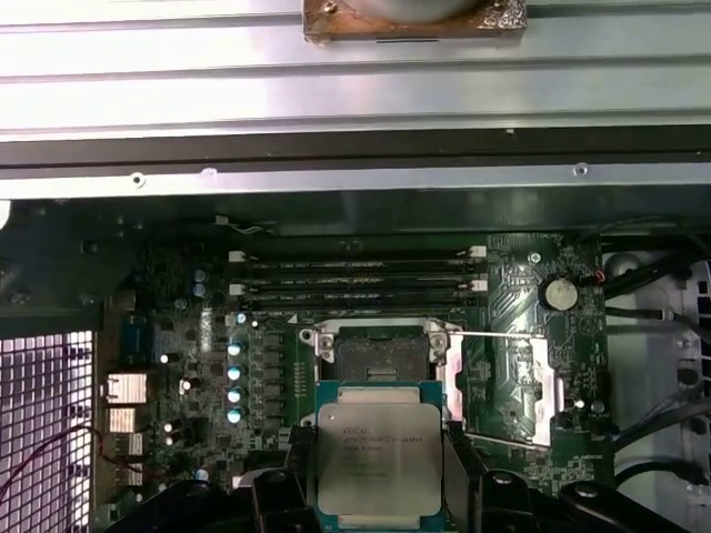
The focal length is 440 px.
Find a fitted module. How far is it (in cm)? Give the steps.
Location: (373, 341)
Endpoints: (149, 382), (608, 382)
Size in pixels = 608 - 149 = 459 px
Physical size: about 28.3 cm
Depth = focal length * physical size / size in pixels = 440 * 28.3 / 459 = 27.1 cm
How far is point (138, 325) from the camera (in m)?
0.28
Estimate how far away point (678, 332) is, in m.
0.29
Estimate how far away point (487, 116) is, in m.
0.31
